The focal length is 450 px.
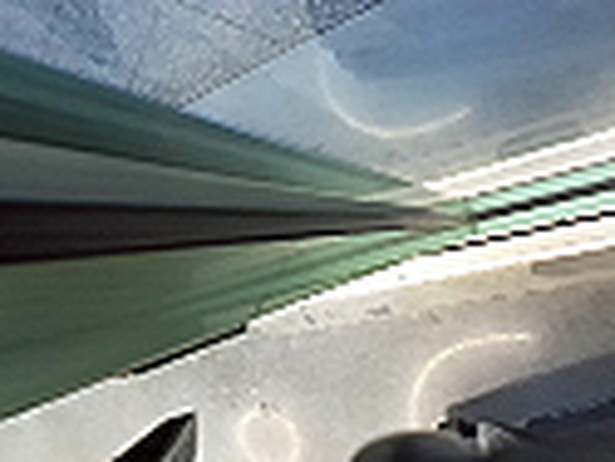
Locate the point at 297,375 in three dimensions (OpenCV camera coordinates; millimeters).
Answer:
(-28, 402, 1228)

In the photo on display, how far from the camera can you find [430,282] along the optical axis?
3.504 feet

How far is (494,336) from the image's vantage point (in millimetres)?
1014

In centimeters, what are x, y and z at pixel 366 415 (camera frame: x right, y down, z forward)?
(14.9, 47.3, 114.9)

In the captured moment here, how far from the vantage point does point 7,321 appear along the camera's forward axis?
13.3cm

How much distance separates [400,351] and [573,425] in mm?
393

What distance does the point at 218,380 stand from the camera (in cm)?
134.1

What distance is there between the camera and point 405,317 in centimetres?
109.5

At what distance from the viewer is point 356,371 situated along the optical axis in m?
1.155

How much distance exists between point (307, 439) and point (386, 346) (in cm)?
36.3

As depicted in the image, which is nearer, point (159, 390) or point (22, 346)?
point (22, 346)

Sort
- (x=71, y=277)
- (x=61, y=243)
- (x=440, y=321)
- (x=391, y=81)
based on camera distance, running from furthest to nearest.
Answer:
(x=440, y=321) → (x=391, y=81) → (x=71, y=277) → (x=61, y=243)

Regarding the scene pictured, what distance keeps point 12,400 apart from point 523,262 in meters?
1.011

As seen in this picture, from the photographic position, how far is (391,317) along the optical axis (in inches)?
43.77

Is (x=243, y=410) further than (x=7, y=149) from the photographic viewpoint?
Yes

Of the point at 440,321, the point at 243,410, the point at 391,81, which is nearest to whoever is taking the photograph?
the point at 391,81

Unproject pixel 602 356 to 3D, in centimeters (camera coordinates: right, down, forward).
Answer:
(59.1, 25.3, 93.0)

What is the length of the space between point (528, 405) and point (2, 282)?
109.4cm

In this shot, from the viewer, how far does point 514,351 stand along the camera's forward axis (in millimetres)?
999

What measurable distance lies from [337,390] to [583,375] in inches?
21.78

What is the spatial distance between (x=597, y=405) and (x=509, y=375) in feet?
0.737

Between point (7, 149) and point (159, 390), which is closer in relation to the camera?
point (7, 149)

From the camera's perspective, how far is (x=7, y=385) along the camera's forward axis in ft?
0.453
